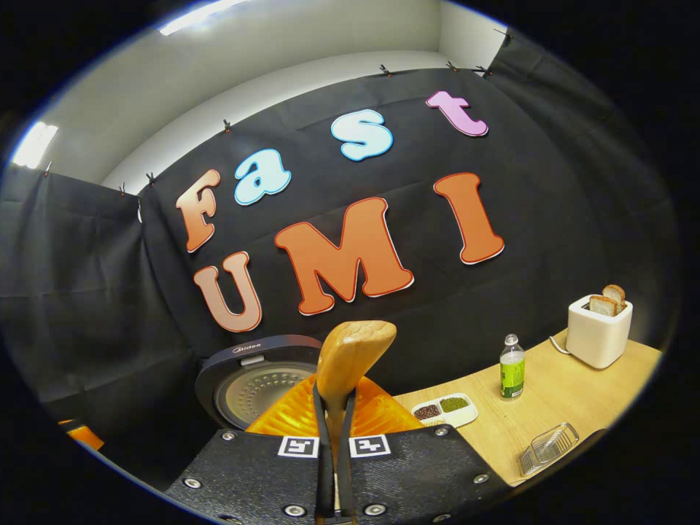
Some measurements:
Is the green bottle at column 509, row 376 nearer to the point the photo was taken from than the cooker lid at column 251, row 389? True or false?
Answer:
False.
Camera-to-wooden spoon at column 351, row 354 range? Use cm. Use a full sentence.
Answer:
The wooden spoon at column 351, row 354 has a depth from the camera of 9.7 cm.
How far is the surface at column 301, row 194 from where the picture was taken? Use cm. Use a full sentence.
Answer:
From the lens, the surface at column 301, row 194 is about 68.1 cm away.
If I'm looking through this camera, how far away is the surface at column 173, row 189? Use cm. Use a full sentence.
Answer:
From the viewpoint of this photo, the surface at column 173, row 189 is 70.9 cm away.
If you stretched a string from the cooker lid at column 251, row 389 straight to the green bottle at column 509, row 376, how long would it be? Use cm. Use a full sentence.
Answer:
In the real scene, the cooker lid at column 251, row 389 and the green bottle at column 509, row 376 are separated by 51.0 cm, point to point.
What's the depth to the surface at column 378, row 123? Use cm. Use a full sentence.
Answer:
The surface at column 378, row 123 appears at a camera distance of 65.8 cm.
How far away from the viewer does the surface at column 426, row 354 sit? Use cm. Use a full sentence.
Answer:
Judging by eye, the surface at column 426, row 354 is 60.0 cm from the camera.
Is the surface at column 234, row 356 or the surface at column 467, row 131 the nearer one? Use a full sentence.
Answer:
In the comparison between the surface at column 234, row 356 and the surface at column 467, row 131, the closer to the camera is the surface at column 234, row 356.
